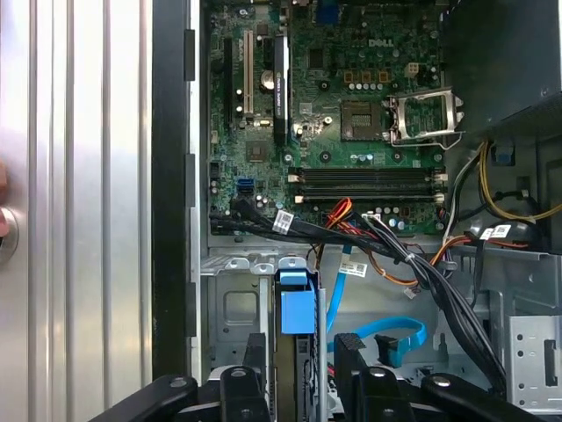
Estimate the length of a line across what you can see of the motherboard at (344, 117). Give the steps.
Real size ≈ 24.1 cm
Edges: (211, 116), (445, 118)
Size in the image = sqrt((445 - 211)^2 + (118 - 116)^2) = 234 px
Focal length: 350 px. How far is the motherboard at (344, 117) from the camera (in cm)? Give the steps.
Distance from the camera = focal length * real size / size in the image = 350 * 24.1 / 234 = 36.0 cm
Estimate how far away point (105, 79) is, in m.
0.381
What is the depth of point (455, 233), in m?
0.370
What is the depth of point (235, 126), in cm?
36.2
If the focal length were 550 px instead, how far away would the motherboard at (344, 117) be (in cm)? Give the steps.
Distance from the camera = focal length * real size / size in the image = 550 * 24.1 / 234 = 56.6 cm
